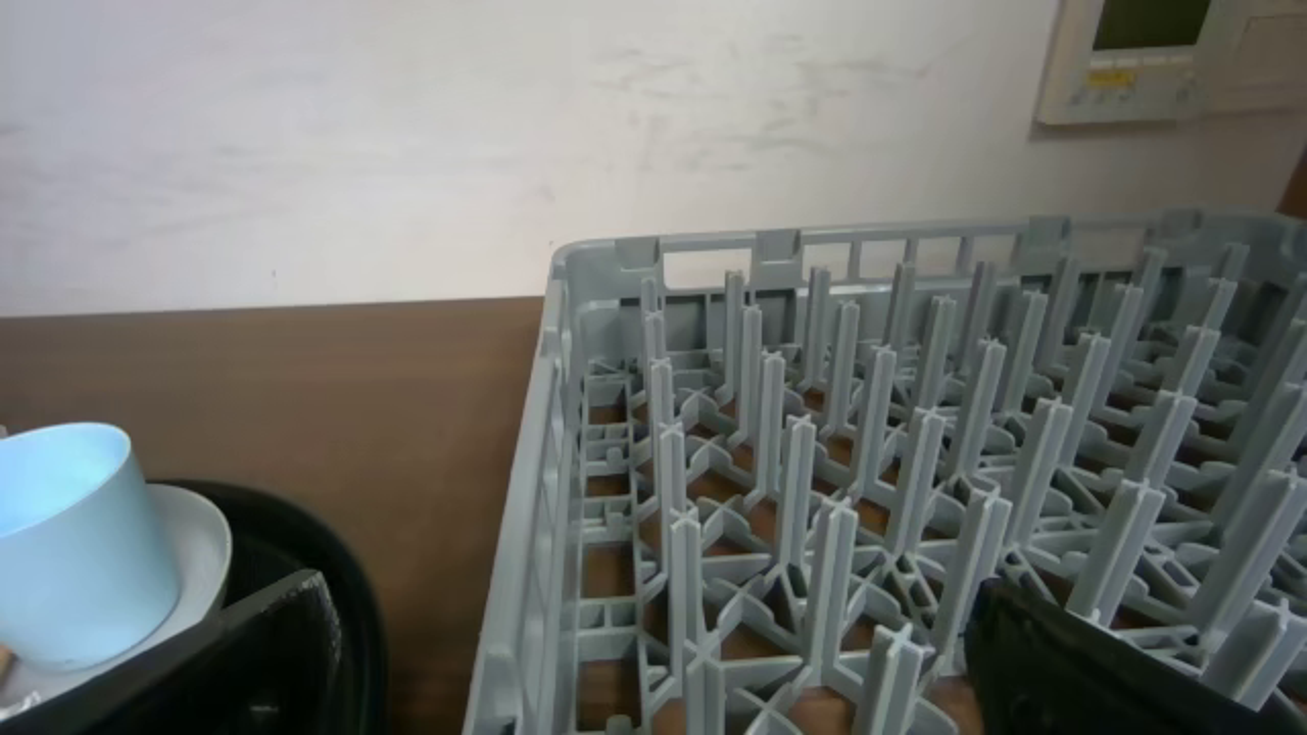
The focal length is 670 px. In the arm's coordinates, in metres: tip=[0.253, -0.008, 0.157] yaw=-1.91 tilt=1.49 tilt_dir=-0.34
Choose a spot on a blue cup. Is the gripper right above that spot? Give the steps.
Blue cup: at (88, 564)
Spot straight below the gripper: below the image
Offset right in the image ≈ -0.221 m
Offset up in the image ≈ 0.117 m
Image right, in the arm's axes = (cos(yaw), sin(yaw)) = (cos(-1.91), sin(-1.91)) = (-0.333, -0.943)
Image up, in the arm's axes = (-sin(yaw), cos(yaw)) = (0.943, -0.333)
Move = offset right × image right + offset up × image up = -0.221 × (-0.333, -0.943) + 0.117 × (0.943, -0.333) = (0.184, 0.169) m
New position = tip + move = (0.253, -0.008) + (0.184, 0.169) = (0.437, 0.161) m
Length of the move = √(0.184² + 0.169²) = 0.250 m
Lined up (within 0.02 m)? 0.250 ≥ 0.02, so no
